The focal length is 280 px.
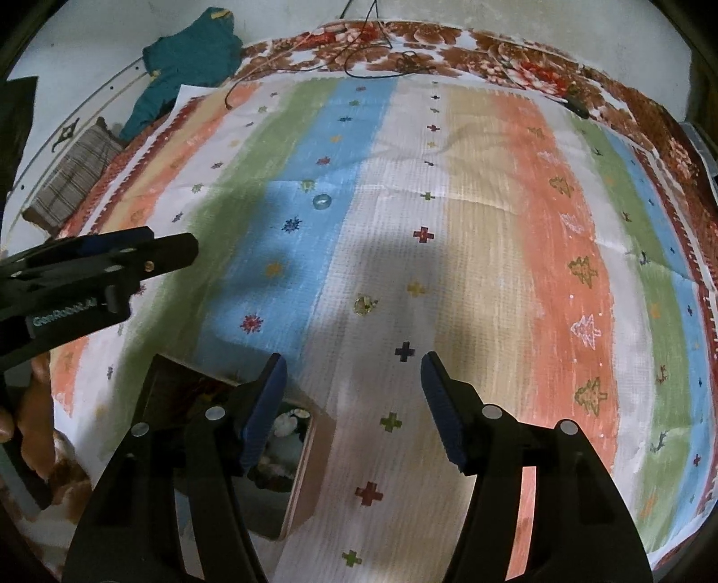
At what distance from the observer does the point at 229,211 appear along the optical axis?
1.028 ft

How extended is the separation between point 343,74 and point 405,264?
53.9 cm

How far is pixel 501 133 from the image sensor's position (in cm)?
33.9

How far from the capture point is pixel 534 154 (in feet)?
1.027

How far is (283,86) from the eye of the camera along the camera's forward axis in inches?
19.09

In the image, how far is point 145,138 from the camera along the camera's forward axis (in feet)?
1.687

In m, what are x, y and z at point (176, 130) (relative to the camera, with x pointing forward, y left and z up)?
(0.489, 0.458, 0.409)

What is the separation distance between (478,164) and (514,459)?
34.6cm

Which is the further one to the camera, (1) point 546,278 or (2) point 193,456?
(1) point 546,278

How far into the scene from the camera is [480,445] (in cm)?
6.6

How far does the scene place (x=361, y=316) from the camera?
0.770 feet

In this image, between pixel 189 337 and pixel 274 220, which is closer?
pixel 189 337

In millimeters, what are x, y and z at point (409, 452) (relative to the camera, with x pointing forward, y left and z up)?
(177, -38, -117)

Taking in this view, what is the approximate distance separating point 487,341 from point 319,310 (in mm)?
149

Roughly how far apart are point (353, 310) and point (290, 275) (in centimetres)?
7.5

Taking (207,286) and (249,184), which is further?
(249,184)

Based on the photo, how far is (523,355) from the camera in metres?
0.203
